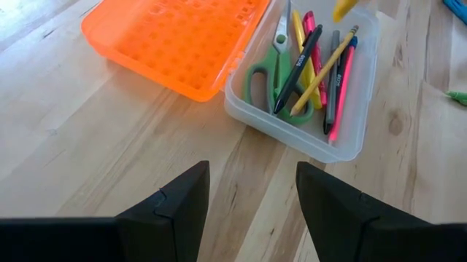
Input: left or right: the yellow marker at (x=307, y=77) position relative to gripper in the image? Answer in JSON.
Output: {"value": "right"}
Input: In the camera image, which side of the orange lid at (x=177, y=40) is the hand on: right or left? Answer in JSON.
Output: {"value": "right"}
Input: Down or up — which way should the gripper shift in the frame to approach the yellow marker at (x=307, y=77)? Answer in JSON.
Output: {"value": "up"}
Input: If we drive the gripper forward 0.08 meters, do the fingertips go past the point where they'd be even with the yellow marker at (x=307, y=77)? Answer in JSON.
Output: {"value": false}
